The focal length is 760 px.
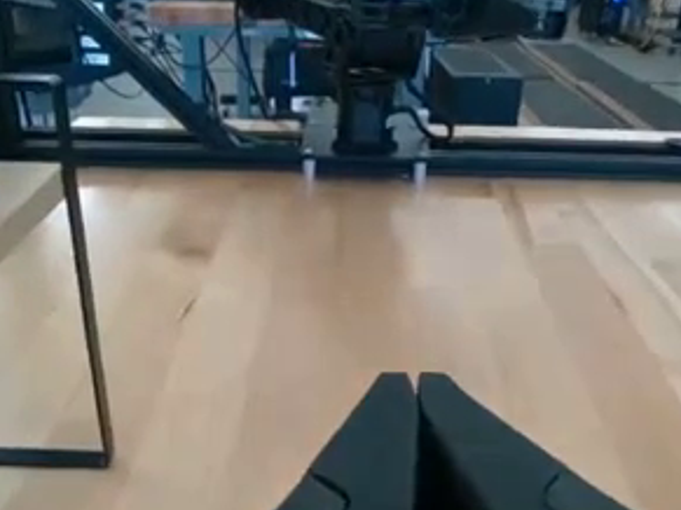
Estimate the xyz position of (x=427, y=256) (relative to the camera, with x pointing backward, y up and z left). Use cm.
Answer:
(-58.2, -0.1, -6.6)

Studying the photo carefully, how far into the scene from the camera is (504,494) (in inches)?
2.78

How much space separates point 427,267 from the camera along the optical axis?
565mm

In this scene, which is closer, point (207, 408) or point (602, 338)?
point (207, 408)

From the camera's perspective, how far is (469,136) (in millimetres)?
817

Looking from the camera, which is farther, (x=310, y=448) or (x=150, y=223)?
(x=150, y=223)

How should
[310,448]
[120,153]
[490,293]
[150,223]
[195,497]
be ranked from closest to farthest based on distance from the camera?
[195,497], [310,448], [490,293], [150,223], [120,153]

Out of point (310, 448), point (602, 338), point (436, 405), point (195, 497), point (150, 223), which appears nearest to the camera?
point (436, 405)

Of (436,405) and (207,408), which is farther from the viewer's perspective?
(207,408)

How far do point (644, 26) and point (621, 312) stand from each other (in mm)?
5560

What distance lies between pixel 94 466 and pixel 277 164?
449 millimetres

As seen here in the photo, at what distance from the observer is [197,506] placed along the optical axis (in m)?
0.34

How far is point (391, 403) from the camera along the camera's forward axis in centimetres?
9.4

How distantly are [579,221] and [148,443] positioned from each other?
16.68 inches

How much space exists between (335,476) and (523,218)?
1.983 feet

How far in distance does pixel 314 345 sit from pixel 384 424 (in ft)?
1.24

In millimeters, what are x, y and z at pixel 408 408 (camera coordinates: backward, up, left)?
(-93, -19, -8)

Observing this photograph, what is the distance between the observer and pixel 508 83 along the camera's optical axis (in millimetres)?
2447

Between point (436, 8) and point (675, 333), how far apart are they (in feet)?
0.94

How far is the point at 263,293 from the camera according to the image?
1.723 ft

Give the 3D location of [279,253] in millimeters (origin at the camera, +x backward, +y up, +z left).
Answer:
(-582, 1, 46)

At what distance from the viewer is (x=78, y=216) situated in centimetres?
30.9

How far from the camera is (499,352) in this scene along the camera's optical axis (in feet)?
1.51
